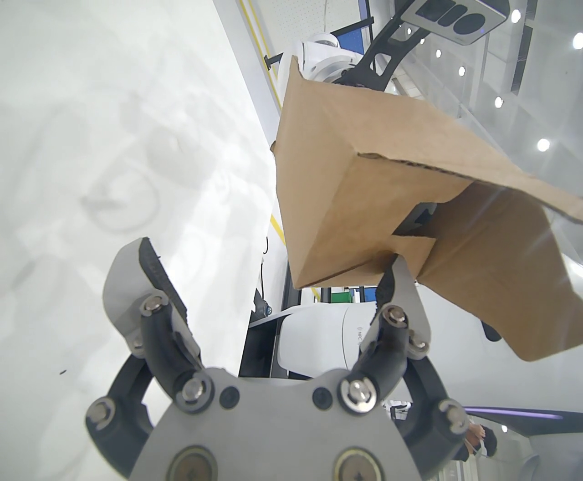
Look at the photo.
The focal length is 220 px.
[INFO] viewer distance to the carton seen at (364, 205) (centimeters): 8.3
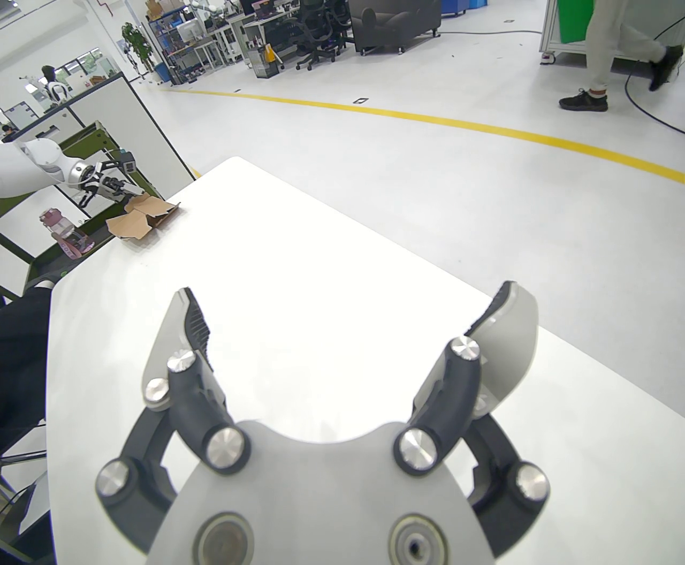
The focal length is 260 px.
[INFO] viewer distance to the carton seen at (143, 216) (centimeters): 58.9
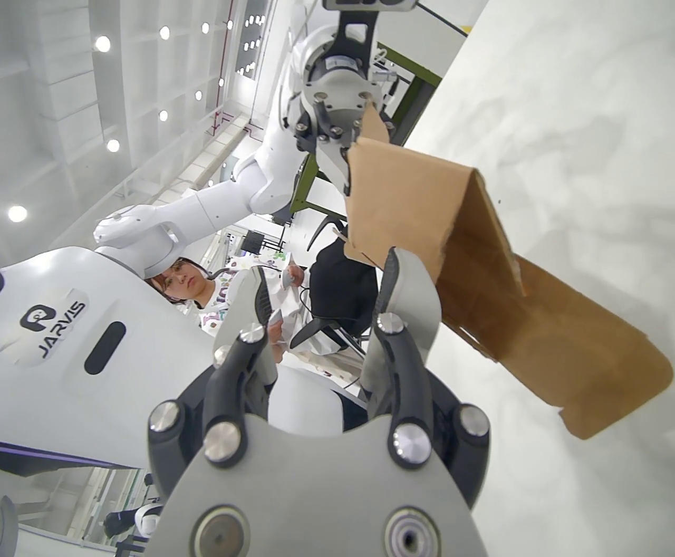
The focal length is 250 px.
[INFO] viewer distance to the spot at (528, 460) (centimeters): 18.6
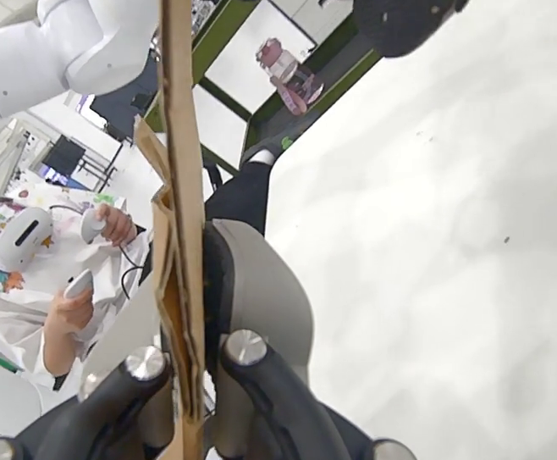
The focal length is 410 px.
[INFO] viewer distance to the spot at (12, 422) (centimeters): 36.2
